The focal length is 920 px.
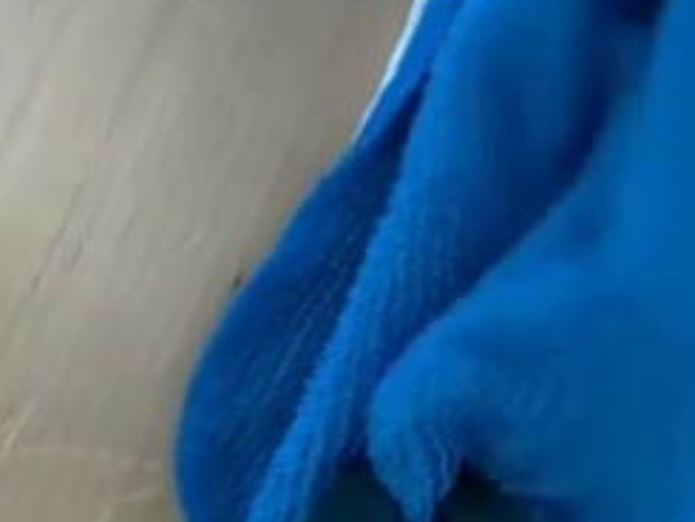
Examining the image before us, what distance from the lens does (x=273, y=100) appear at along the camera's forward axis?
0.345ft

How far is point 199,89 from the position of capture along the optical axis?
102 millimetres

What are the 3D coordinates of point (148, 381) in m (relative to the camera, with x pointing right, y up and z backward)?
(-0.021, -0.013, -0.098)

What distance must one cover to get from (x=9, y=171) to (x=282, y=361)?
0.115ft

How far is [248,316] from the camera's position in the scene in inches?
4.03

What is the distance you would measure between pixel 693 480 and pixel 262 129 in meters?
0.063

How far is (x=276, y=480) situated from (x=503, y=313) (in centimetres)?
3.1

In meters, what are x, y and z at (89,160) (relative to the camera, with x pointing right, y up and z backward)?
(-0.027, 0.010, -0.097)

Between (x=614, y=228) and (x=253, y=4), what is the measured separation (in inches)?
1.87

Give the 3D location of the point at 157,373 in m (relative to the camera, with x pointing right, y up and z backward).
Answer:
(-0.021, -0.012, -0.098)

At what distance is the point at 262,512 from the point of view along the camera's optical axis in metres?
0.099

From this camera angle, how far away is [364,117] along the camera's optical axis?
0.109m

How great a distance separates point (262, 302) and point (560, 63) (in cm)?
4.5

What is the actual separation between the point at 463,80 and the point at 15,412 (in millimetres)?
62

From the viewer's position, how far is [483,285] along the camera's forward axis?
105 millimetres

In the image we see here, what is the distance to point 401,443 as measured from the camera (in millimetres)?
95

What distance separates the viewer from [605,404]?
3.94 inches

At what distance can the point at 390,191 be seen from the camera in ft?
0.358
